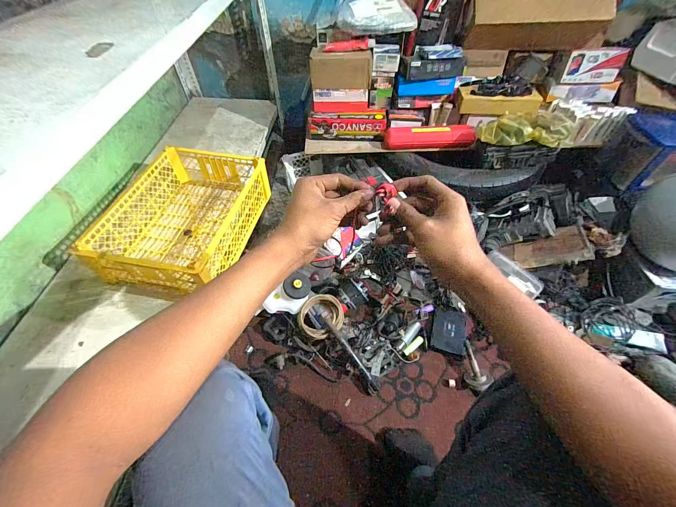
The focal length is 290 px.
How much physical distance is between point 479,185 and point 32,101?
3.320 ft

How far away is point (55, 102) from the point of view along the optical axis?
1.343ft

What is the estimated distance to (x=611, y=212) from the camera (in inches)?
34.67

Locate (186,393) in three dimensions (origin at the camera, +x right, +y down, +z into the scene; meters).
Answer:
(-0.133, 0.122, 0.257)

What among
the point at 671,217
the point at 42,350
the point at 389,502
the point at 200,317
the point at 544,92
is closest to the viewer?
the point at 200,317

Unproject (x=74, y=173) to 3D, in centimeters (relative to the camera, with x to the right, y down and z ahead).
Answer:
(-72.1, -21.8, 80.2)

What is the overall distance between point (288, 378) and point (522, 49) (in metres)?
1.196

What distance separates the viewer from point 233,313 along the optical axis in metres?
0.278

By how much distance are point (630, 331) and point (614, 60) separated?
80.5 centimetres

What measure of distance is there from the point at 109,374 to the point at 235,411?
0.374 ft

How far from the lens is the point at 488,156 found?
920mm

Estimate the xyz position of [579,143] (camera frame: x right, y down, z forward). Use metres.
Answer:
(0.817, -0.374, 0.992)

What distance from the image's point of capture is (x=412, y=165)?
99.2 cm

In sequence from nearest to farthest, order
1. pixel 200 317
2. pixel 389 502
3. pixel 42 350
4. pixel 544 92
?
pixel 200 317, pixel 389 502, pixel 42 350, pixel 544 92

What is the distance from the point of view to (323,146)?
1.023 m

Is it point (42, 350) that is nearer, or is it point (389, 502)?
point (389, 502)

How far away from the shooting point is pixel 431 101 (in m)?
0.979

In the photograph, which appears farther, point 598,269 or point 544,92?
point 544,92

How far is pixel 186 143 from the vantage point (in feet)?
3.581

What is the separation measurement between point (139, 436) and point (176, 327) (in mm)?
85

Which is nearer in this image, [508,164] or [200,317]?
[200,317]

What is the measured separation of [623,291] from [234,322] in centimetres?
103.5

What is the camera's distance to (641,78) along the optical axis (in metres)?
0.915
